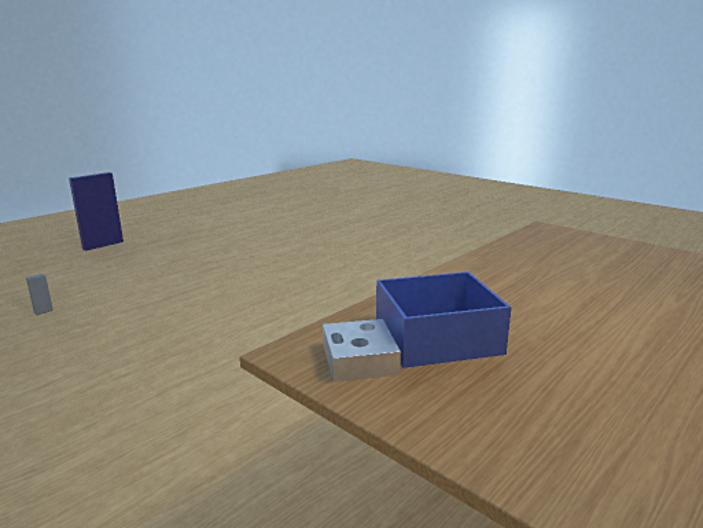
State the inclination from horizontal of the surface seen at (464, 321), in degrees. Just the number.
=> 90
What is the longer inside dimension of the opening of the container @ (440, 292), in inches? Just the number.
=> 9
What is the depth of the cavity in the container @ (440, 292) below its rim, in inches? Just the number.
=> 4
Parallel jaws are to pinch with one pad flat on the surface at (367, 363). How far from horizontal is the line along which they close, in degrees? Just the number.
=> 0
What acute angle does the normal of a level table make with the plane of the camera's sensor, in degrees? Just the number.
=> 21
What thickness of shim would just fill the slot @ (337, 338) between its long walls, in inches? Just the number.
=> 1
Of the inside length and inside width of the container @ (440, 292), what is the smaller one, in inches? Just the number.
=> 8
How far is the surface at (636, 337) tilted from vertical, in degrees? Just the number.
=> 90
